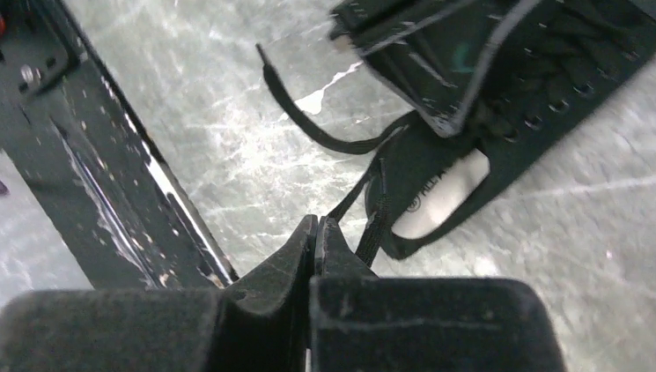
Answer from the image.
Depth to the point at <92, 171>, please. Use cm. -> Maybe 33.1 cm.
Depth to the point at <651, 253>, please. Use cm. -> Maybe 25.8 cm.
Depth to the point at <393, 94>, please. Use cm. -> Maybe 27.7 cm.
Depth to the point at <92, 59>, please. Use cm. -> Maybe 32.0 cm.
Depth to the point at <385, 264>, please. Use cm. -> Maybe 29.5 cm.
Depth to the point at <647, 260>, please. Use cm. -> Maybe 25.9 cm.
